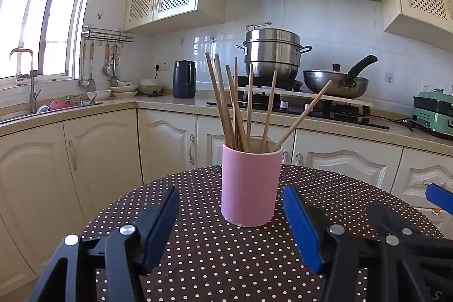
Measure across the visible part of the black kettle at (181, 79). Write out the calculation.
Physical size ≈ 13.6 cm
Edge pixels: (172, 79), (195, 79)
Size in pixels = 195 − 172 = 23 px
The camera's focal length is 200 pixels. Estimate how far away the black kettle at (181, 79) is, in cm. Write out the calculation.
Distance = focal length × physical size / size in pixels = 200 × 13.6 / 23 = 118.3 cm
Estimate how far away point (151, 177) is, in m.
1.08
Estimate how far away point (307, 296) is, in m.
0.15
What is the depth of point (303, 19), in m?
1.03
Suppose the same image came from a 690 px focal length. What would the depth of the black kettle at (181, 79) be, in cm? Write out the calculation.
Distance = focal length × physical size / size in pixels = 690 × 13.6 / 23 = 408.0 cm
